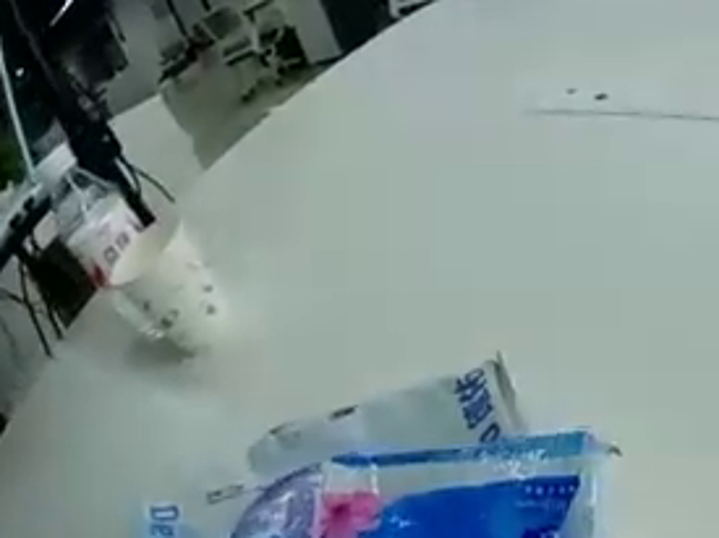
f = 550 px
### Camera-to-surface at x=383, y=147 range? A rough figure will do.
20in

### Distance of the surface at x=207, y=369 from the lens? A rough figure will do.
15in

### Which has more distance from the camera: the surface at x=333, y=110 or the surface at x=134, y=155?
the surface at x=134, y=155

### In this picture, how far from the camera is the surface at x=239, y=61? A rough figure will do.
184in

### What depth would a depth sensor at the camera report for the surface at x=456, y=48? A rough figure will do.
27in

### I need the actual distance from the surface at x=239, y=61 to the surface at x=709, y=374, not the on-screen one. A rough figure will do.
198in

